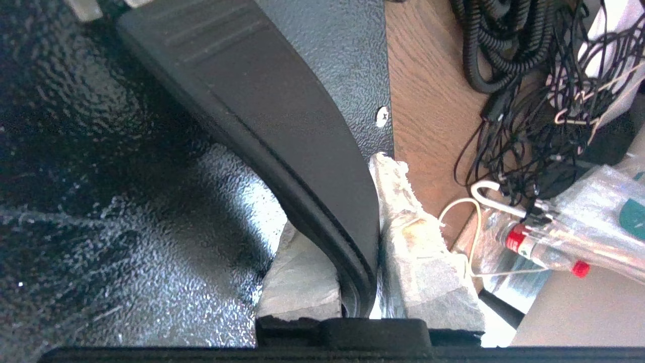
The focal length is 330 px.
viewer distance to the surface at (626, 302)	60.1 cm.
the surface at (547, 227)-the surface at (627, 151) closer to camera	The surface at (547, 227).
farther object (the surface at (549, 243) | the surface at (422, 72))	The surface at (549, 243).
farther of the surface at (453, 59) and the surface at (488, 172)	The surface at (488, 172).
